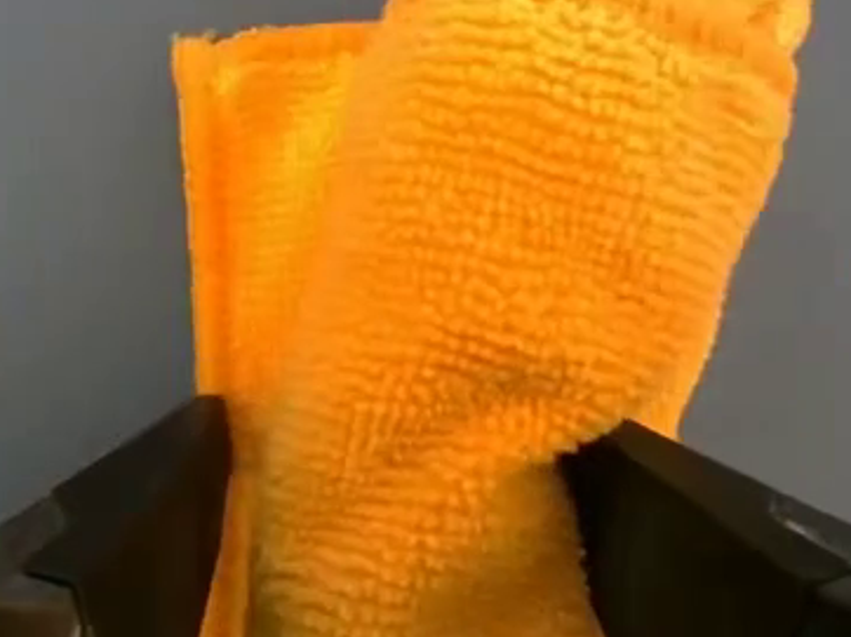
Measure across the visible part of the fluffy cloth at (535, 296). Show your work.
Real span ≈ 6.5 cm
Edge pixels: (193, 296), (725, 296)
Span in the image = 725 - 193 = 532 px
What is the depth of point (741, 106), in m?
0.085
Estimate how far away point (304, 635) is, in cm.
8.8
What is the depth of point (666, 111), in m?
0.083
